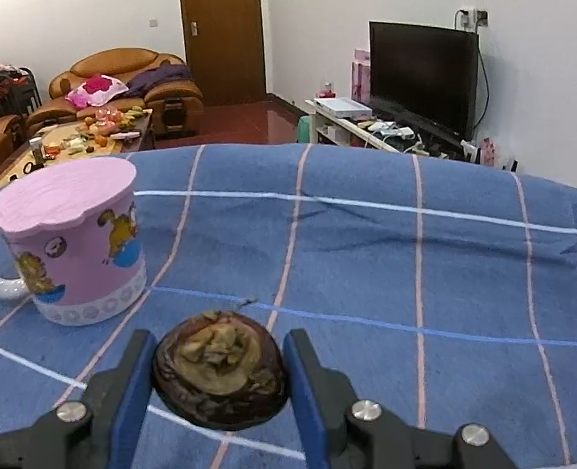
1. What's the as-the-crow-flies distance from the spot at pixel [98, 326] to the spot at pixel [247, 313]? (Unit: m) Round it. Answer in a sentence.
From the spot at pixel [98, 326] to the spot at pixel [247, 313] it is 0.10 m.
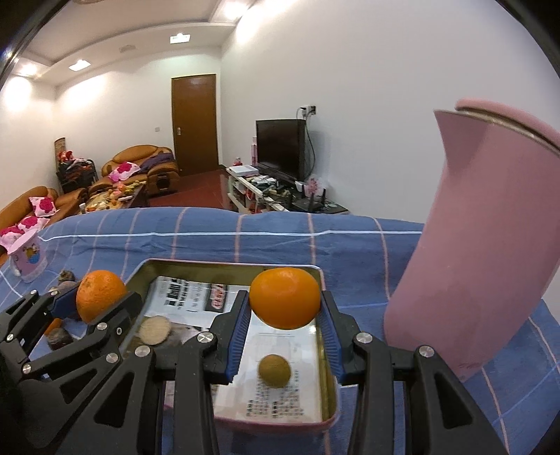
2. What's the as-the-crow-flies distance from the spot at pixel [369, 238] to the spot at pixel [343, 195]? (Unit: m) Round it. Answer in a sentence.
From the spot at pixel [369, 238] to the spot at pixel [343, 195] it is 1.16 m.
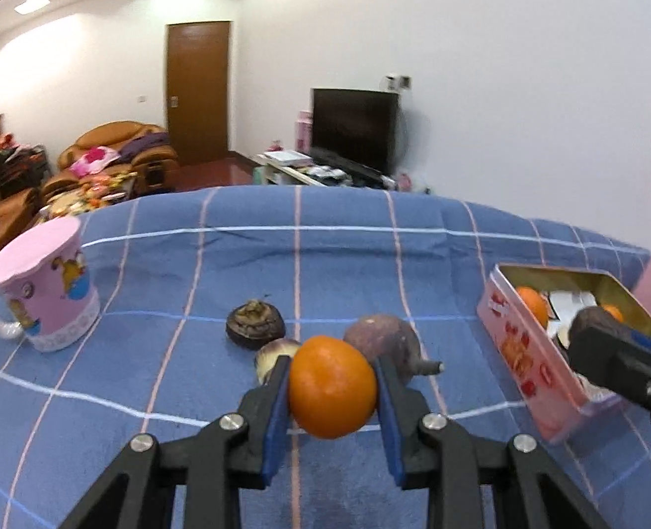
3. What's the as-the-crow-flies distance from the spot at pixel [464, 361] to the spot at pixel [276, 64]? (Unit: m) Round it. Answer in a sentence.
From the spot at pixel [464, 361] to the spot at pixel [276, 64] it is 3.14 m.
